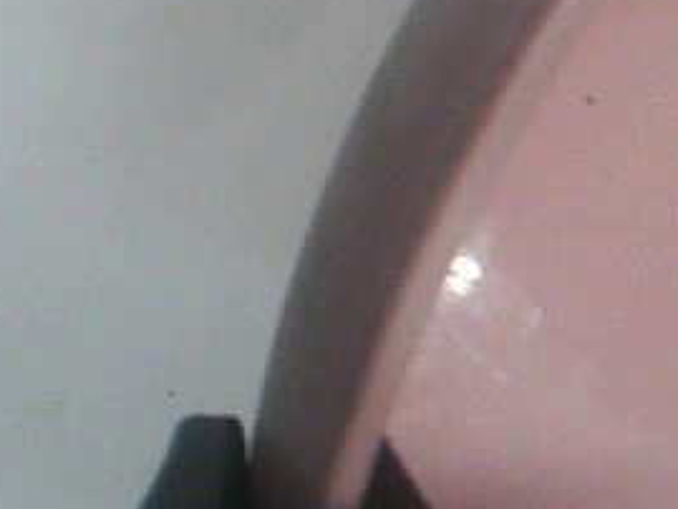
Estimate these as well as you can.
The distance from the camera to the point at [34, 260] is 8.6 in.
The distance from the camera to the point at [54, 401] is 9.3 in.
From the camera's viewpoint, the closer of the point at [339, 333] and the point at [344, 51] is the point at [339, 333].
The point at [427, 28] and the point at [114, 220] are 5.6 in apart.
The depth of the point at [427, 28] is 3.5 in.
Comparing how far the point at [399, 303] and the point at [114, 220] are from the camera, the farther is the point at [114, 220].
